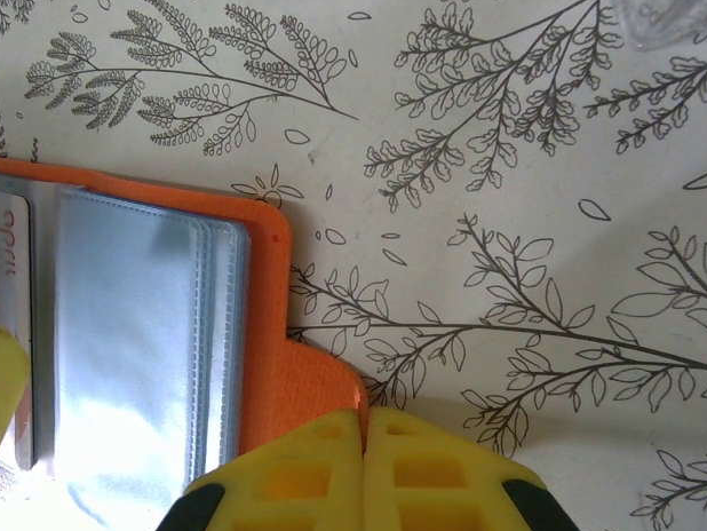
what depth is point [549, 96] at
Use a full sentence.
The range from the camera to point [549, 96] is 7.6cm.

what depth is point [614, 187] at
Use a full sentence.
The range from the camera to point [614, 187] is 7.4cm.

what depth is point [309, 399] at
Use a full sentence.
The range from the camera to point [309, 399] is 10.0cm.

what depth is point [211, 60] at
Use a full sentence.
The range from the camera to point [211, 60] is 10.5cm.

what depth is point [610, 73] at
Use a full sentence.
The range from the camera to point [610, 73] is 7.2cm.

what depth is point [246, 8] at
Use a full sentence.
The range from the camera to point [246, 8] is 9.9cm.

